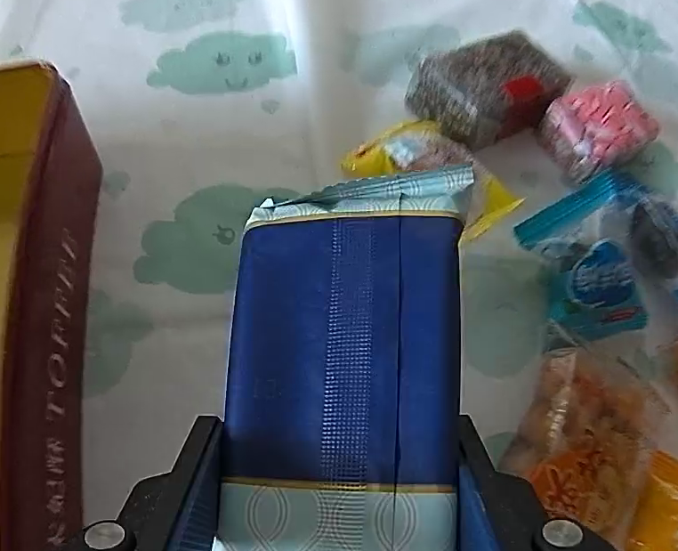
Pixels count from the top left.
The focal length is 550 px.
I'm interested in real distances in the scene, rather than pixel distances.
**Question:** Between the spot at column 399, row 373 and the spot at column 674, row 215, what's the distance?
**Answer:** 14.9cm

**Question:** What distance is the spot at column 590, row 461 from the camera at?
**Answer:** 13.7cm

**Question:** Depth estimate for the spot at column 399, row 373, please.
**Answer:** 10.5cm

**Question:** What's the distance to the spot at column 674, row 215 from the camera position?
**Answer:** 18.4cm

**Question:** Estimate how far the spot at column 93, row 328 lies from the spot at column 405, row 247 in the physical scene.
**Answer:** 11.0cm

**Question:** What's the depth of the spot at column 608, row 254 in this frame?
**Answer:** 16.3cm

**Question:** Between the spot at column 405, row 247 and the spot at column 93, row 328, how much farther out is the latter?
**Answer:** 5.2cm

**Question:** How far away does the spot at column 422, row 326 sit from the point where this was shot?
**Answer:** 10.8cm

